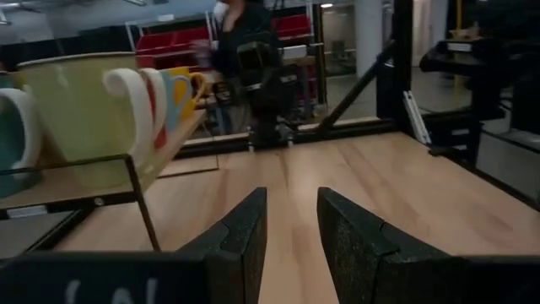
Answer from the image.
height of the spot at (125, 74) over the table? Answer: 250 millimeters
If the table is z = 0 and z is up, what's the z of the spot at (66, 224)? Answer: 19 millimeters
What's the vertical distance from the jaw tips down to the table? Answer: 197 millimeters
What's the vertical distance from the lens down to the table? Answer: 256 millimeters
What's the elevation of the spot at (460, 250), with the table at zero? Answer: 0 millimeters
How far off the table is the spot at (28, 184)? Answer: 153 millimeters
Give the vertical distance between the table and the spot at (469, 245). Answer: 0 millimeters
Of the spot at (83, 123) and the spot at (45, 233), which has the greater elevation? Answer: the spot at (83, 123)
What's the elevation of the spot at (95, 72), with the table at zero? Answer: 255 millimeters
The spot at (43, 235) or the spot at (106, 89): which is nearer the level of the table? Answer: the spot at (43, 235)
